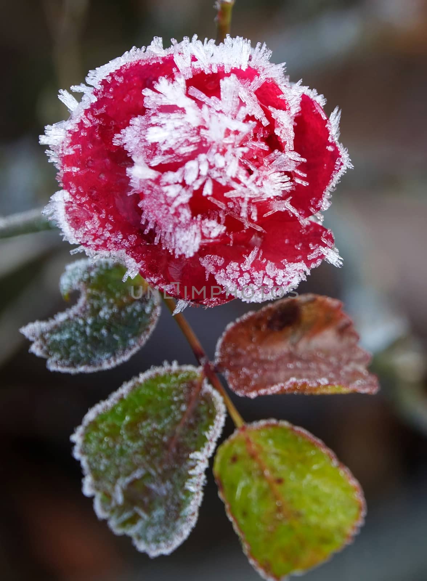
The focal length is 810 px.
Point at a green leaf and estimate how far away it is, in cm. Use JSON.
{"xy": [151, 455], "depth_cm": 12.5}
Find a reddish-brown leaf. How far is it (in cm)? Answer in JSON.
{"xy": [295, 351], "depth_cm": 13.2}
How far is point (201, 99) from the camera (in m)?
0.101
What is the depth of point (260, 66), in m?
0.104
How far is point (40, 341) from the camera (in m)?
0.125
